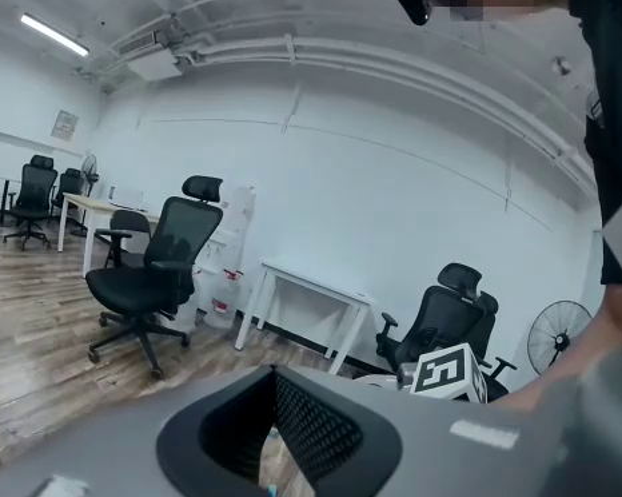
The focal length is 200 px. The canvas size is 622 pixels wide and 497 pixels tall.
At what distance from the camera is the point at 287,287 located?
6.371ft

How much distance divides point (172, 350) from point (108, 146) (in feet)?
13.193

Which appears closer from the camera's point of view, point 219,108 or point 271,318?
point 271,318

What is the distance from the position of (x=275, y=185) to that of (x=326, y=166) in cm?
53.5

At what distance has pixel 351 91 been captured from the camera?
1986mm

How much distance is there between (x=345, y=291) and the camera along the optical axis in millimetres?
1333

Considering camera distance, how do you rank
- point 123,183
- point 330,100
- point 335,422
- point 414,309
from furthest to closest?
point 123,183
point 330,100
point 414,309
point 335,422

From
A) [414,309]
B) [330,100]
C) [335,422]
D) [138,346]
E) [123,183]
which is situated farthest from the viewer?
[123,183]

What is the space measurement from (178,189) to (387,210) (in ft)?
7.868

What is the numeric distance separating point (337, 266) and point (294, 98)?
6.266 ft

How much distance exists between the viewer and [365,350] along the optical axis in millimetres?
1855

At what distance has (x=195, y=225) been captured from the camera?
1.184 m

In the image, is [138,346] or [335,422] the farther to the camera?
[138,346]

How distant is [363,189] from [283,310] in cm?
141.1

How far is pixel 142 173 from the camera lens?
2.252 m

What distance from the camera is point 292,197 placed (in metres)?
1.993

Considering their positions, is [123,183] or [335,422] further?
[123,183]

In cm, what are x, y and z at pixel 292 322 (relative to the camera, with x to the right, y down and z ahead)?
(-16.5, 74.2, 193.4)

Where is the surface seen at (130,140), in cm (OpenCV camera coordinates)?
(-282.8, -190.1, 231.9)

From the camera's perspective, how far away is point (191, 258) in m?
1.102

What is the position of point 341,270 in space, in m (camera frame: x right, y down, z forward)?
(0.286, 0.205, 1.921)

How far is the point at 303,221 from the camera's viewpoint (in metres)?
1.973

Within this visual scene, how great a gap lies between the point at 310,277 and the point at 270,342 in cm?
82.5
